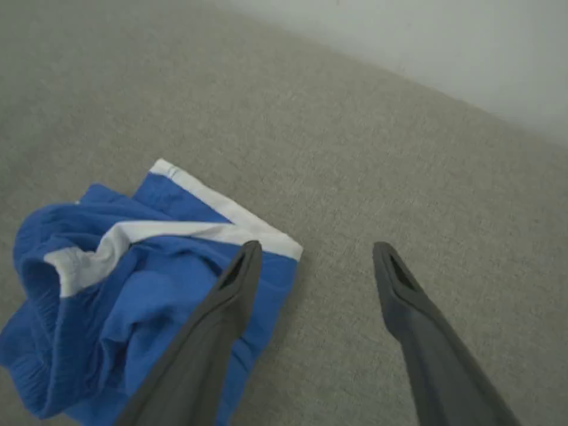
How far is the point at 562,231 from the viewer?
227 mm

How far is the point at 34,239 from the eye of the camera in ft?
0.611

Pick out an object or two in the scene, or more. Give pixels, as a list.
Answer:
- garment (135,295)

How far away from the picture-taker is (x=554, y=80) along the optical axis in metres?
0.305

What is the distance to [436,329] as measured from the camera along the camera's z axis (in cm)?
6.5

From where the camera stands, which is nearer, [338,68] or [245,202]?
[245,202]

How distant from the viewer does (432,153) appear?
27.0 centimetres

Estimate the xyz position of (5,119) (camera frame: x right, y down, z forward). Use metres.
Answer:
(-0.258, -0.087, 0.288)

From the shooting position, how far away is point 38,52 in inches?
13.42

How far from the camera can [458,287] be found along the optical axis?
0.203 metres

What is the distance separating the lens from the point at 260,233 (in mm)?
216

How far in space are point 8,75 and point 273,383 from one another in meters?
0.398

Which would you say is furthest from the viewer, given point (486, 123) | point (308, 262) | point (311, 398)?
point (486, 123)

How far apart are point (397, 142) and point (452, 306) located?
0.515ft

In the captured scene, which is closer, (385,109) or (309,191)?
(309,191)

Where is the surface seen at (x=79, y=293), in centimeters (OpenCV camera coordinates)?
(-11.3, 4.5, 17.4)

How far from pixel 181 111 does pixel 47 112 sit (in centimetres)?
12.4

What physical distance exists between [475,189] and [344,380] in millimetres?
197
